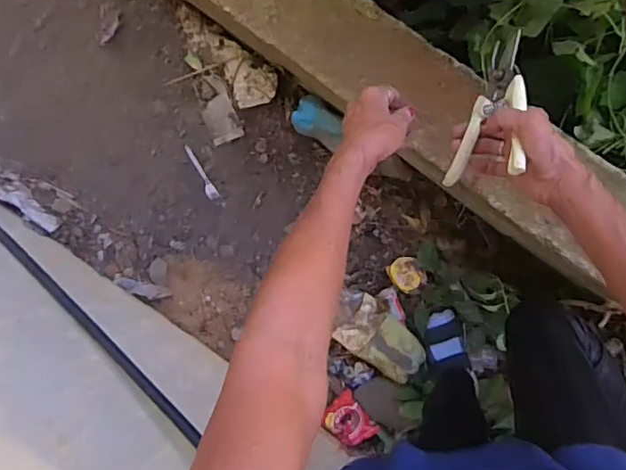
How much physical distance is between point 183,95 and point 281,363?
971mm

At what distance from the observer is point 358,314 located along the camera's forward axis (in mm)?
1195

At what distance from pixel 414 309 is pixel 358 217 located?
241 millimetres

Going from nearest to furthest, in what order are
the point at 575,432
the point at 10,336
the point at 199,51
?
1. the point at 575,432
2. the point at 10,336
3. the point at 199,51

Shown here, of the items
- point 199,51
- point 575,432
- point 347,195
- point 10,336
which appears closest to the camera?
point 347,195

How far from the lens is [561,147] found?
448mm

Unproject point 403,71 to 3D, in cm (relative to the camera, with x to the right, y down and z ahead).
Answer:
(15.6, -28.0, 92.3)

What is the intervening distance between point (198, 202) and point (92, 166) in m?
0.245

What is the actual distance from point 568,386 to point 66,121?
1112 mm

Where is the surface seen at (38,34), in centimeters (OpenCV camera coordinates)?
(-59.5, -43.5, 118.9)

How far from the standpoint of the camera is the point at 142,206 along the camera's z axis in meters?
1.224

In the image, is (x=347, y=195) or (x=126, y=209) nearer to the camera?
(x=347, y=195)

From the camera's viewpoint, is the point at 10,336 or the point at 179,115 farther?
the point at 179,115

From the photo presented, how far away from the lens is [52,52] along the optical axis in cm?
119.5

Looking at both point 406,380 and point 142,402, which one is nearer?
point 142,402

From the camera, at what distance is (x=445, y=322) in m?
1.182

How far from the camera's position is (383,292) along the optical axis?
118.5 centimetres

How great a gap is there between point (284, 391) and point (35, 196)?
3.653ft

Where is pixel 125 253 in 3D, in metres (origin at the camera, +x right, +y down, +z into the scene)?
(-0.424, 0.042, 1.232)

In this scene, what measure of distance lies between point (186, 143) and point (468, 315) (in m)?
0.725

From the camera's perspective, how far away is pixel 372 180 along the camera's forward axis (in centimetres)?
117.6

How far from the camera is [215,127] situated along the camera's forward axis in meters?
1.187

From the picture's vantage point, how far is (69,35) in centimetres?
118.3
